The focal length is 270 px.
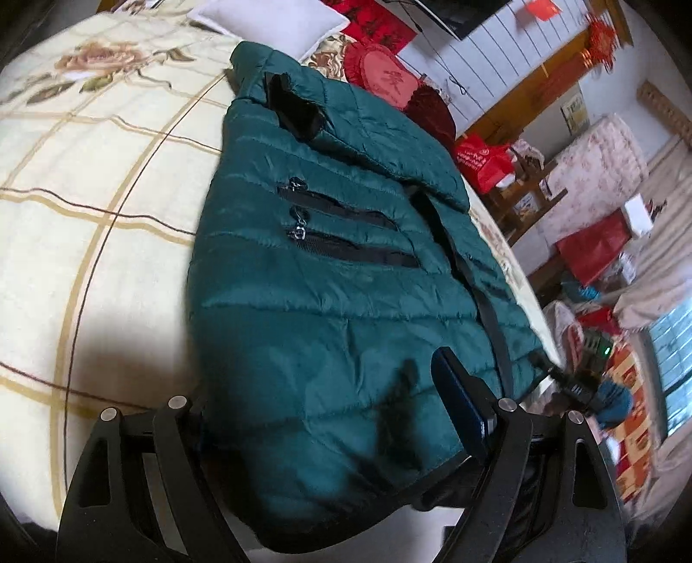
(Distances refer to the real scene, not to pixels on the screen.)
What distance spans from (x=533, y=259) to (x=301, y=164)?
1.991m

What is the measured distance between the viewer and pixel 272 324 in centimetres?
10.2

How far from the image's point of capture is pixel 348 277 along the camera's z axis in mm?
150

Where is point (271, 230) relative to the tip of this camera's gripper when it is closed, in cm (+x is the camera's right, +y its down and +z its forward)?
(-3.8, -6.4, 0.6)

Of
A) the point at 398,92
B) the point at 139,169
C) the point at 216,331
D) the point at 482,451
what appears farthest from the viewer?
the point at 398,92

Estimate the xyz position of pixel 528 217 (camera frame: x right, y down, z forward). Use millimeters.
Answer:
(1132, -413, 1313)

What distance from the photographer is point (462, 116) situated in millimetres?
1194

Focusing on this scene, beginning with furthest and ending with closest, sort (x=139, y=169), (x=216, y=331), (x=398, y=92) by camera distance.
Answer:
(x=398, y=92)
(x=139, y=169)
(x=216, y=331)

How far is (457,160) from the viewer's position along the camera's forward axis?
1.294 meters

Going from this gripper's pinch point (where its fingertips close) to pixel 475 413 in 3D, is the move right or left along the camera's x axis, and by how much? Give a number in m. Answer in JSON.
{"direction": "right", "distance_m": 0.042}

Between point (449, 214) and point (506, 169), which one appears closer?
point (449, 214)

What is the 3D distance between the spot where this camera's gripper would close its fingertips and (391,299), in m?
0.047

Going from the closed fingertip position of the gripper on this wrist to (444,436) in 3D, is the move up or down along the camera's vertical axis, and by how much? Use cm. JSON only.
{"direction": "down", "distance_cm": 4.6}

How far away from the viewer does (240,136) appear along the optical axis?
0.174 metres

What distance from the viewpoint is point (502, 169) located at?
1.185m

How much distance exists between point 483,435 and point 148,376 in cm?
12.8

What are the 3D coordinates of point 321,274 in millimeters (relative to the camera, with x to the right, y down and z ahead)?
(-11, -5, 137)

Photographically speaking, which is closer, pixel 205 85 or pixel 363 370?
pixel 363 370

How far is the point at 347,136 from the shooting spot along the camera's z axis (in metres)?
0.221

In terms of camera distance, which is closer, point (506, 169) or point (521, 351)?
point (521, 351)

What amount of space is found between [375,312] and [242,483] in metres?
0.106

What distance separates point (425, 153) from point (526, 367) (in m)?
0.312

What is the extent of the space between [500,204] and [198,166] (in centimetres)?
149.6

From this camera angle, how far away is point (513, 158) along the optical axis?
3.820ft

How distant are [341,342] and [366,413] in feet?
0.111

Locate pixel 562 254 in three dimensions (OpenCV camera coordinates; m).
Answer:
(1.535, -0.213, 1.403)

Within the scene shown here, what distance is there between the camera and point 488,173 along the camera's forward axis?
1.196 metres
